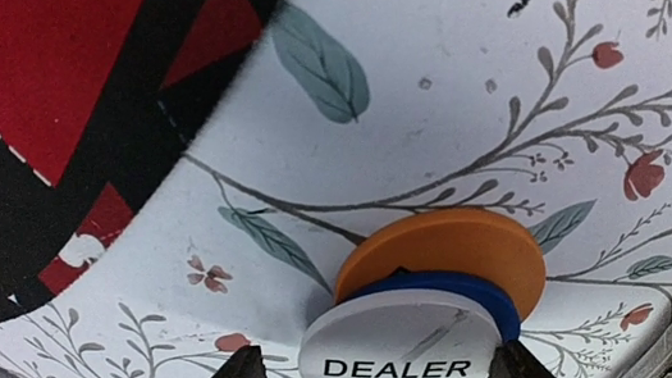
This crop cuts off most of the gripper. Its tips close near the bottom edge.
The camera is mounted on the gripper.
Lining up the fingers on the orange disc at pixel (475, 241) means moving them 1.9 cm to the right and 3.3 cm up.
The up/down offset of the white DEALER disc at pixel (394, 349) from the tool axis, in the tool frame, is 0.9 cm up.
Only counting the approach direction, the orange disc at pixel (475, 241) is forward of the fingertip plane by 0.5 cm.
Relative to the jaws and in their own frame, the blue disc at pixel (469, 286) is 1.9 cm to the right, 2.3 cm up and 0.3 cm forward.
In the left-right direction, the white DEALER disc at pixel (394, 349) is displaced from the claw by 0.3 cm to the right.
